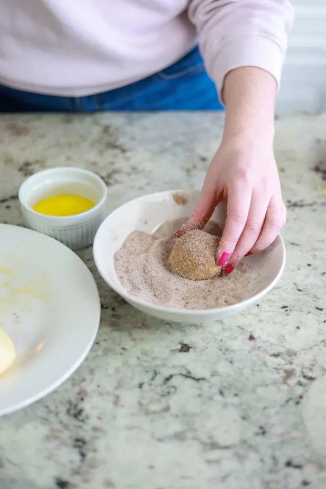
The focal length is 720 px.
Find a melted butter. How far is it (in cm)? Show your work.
Pixel: (63, 205)
Edges: (33, 207), (94, 203)
Span in the image = sqrt((94 - 33)^2 + (207 - 203)^2) = 61 px
Physical span: about 6.3 cm
Distance = focal length * physical span / span in the image = 720 * 6.3 / 61 = 74.4 cm
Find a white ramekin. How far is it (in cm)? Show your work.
Pixel: (61, 185)
Edges: (23, 183), (100, 222)
Span in the image = sqrt((100 - 23)^2 + (222 - 183)^2) = 86 px
Physical span: about 8.8 cm
Distance = focal length * physical span / span in the image = 720 * 8.8 / 86 = 73.7 cm
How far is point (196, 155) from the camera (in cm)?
87.8
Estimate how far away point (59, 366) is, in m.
0.58
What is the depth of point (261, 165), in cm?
68.2
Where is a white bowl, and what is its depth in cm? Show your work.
Pixel: (149, 223)
Edges: (100, 226), (273, 284)
Span in the image = sqrt((273 - 100)^2 + (284 - 226)^2) = 182 px
Physical span: about 17.1 cm
Distance = focal length * physical span / span in the image = 720 * 17.1 / 182 = 67.6 cm
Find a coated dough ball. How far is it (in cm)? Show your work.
Pixel: (195, 256)
Edges: (189, 280), (202, 230)
Span in the image = sqrt((202 - 189)^2 + (280 - 230)^2) = 52 px
Physical span: about 4.6 cm
Distance = focal length * physical span / span in the image = 720 * 4.6 / 52 = 63.7 cm
